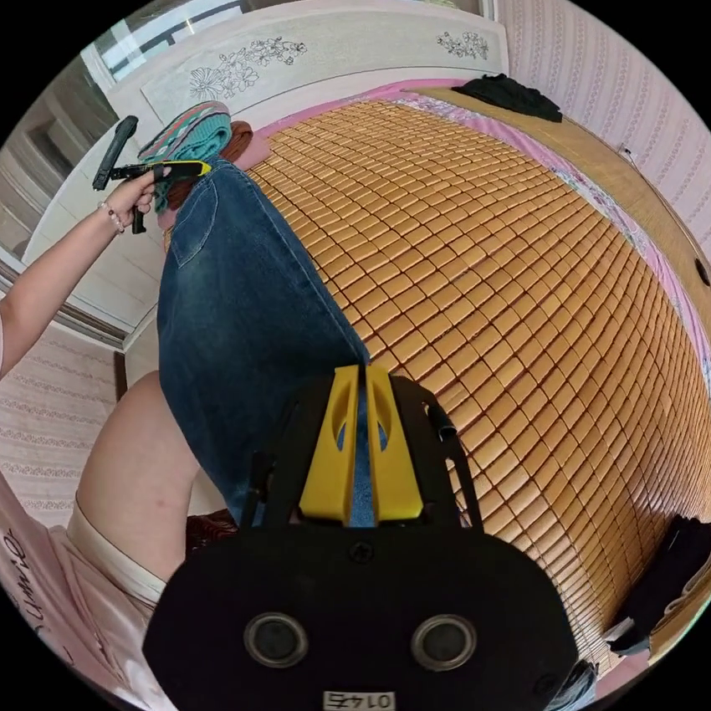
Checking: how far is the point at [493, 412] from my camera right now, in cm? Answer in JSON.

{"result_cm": 21.0}

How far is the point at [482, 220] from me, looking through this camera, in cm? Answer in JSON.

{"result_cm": 27.8}

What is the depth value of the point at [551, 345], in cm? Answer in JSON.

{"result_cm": 21.9}

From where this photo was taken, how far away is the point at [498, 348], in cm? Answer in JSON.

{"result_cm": 22.9}

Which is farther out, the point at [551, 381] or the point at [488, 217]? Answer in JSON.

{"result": "point at [488, 217]"}

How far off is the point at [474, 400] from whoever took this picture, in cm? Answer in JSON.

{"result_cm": 21.7}

